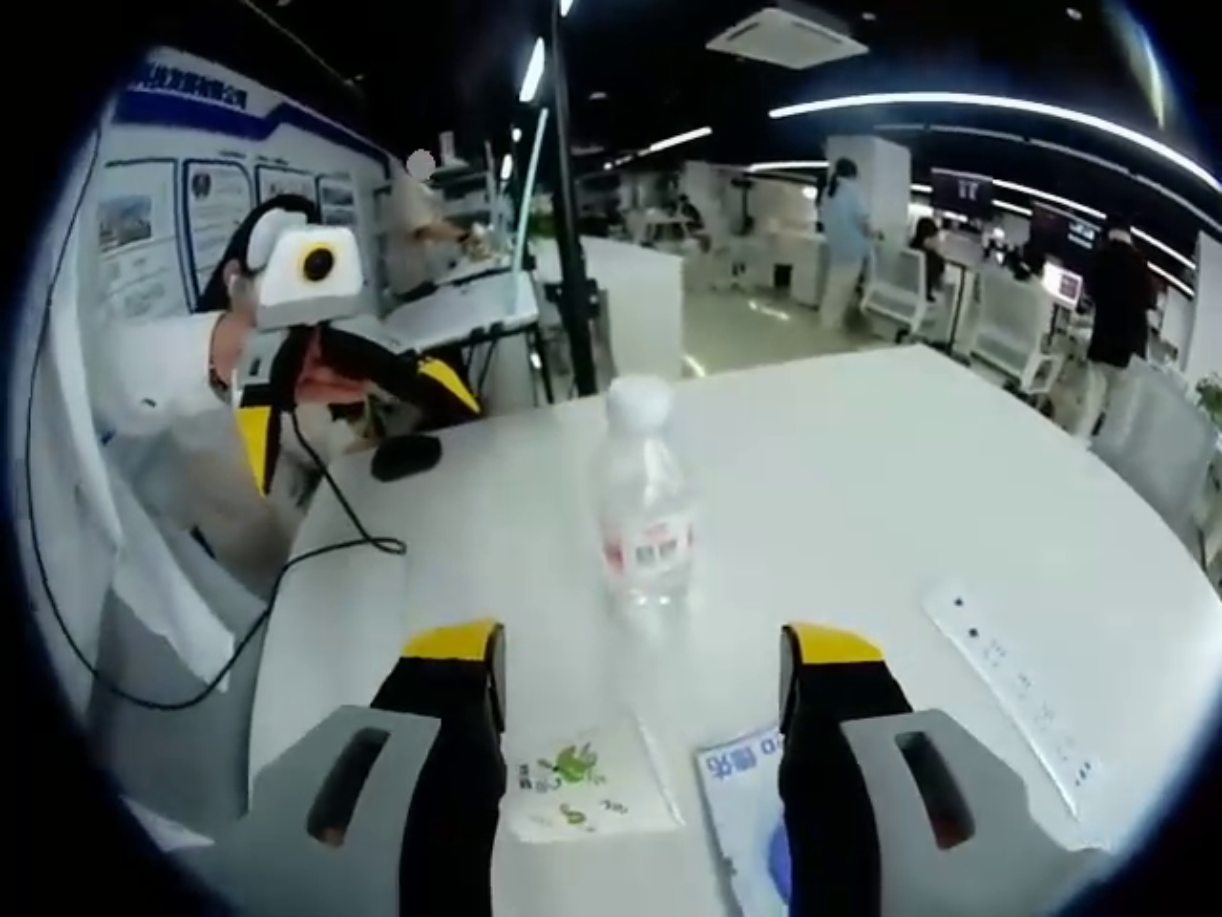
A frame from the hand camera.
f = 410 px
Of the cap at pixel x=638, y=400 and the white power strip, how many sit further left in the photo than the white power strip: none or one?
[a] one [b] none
a
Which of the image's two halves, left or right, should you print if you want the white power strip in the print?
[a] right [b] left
a
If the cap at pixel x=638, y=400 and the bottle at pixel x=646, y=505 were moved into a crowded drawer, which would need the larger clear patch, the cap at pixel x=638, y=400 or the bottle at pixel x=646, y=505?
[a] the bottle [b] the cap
a
